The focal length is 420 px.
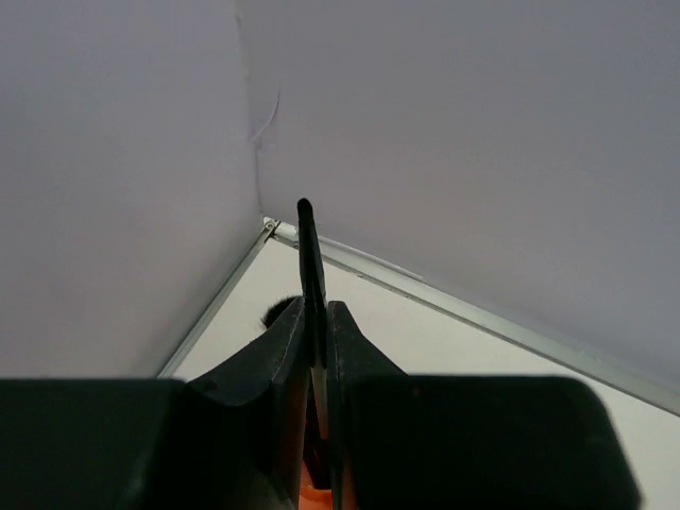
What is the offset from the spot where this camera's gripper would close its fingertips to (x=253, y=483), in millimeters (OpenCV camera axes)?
(-8, 19, -83)

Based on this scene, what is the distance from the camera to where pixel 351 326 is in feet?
0.377

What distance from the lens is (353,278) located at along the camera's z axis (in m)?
0.478

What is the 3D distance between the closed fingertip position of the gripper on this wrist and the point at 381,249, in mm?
339

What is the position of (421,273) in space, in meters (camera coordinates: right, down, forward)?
(0.100, 0.014, 0.484)

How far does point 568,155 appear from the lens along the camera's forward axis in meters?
0.288

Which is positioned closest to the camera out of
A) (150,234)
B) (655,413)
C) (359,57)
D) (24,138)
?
(24,138)

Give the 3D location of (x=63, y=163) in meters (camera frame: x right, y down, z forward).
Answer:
(-0.162, -0.059, 0.244)

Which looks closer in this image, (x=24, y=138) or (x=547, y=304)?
(x=24, y=138)

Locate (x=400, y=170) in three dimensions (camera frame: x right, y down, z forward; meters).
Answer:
(0.058, -0.082, 0.373)

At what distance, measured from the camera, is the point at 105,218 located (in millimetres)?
293

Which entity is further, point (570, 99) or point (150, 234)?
point (150, 234)

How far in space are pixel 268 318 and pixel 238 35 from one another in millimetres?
269

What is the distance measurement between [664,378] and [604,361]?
5.7cm

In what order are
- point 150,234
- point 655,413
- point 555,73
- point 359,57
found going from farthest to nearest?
point 655,413, point 150,234, point 359,57, point 555,73

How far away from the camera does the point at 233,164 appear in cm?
42.0

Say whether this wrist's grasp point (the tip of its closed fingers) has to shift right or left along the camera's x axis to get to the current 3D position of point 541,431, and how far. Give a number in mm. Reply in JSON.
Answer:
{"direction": "right", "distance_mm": 22}

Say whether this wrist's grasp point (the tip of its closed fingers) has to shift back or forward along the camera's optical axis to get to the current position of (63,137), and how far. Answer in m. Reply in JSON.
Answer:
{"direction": "forward", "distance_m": 0.088}

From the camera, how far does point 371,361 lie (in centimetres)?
8.9

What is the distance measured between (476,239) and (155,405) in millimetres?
395

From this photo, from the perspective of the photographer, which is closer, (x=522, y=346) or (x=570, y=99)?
(x=570, y=99)

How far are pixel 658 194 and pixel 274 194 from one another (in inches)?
14.17

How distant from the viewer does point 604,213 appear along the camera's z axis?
0.311 meters

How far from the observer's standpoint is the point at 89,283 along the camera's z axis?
304 millimetres

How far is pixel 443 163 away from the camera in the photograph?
34.4 centimetres

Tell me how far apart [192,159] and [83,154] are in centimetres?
11.0

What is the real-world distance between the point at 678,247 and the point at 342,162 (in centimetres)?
27.8
